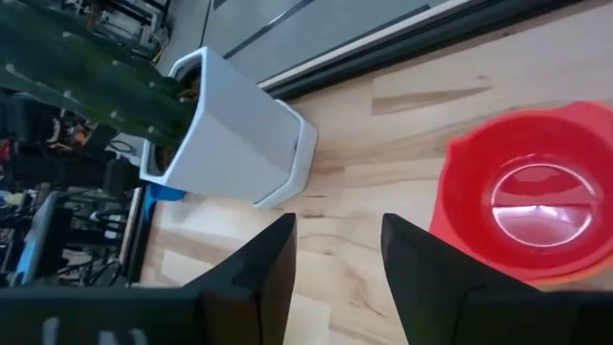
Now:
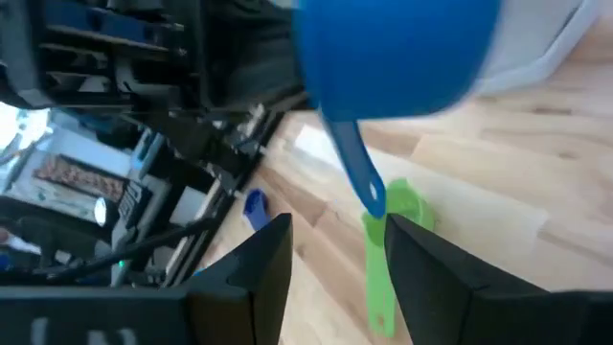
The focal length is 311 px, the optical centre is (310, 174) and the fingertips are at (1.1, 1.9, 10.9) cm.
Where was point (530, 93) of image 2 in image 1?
[299, 200]
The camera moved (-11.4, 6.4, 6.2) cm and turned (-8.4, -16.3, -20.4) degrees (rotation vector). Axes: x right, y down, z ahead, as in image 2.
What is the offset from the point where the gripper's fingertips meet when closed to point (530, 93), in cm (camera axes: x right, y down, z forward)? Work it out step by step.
Same point in image 1: (299, 200)
Lens distortion: small
With the camera's turn undone = (299, 200) rotated by (8.4, 16.3, 20.4) degrees = (387, 165)
Shift in x = 387 - 530 = -143 px
Pixels from centre = 387 - 310 = 77 px
Depth = (focal length * move right - pixels from centre * move ahead) / shift = (311 * (-11.4) - 77 * 6.2) / (-143) = (-3545.4 - 477.4) / (-143) = -4022.8 / (-143) = 28.1 cm
Right of the camera: about 20.0 cm
Down from the camera: about -7.5 cm
From the fingertips = (right, down, depth) - fingertips = (20.0, -7.5, 28.1) - (1.1, 1.9, 10.9) = (18.9, -9.4, 17.2) cm
Between the fingers? no
